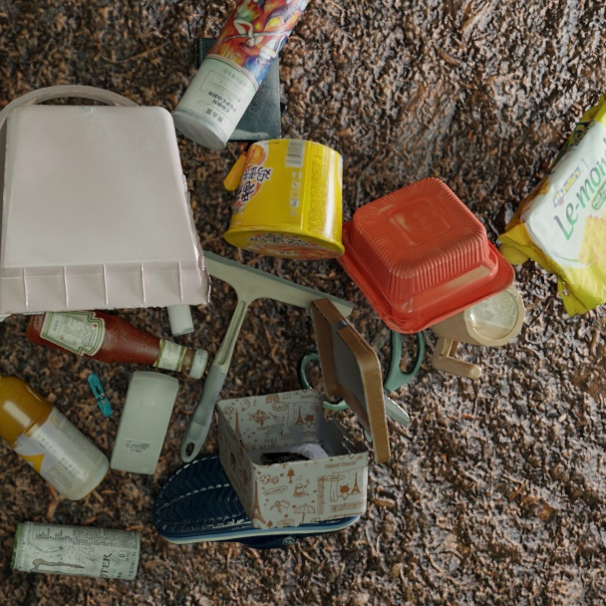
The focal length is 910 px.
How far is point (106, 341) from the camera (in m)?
1.017
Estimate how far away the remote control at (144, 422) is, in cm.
106.9
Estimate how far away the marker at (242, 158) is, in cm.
108.2
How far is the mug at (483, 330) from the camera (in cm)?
111.6
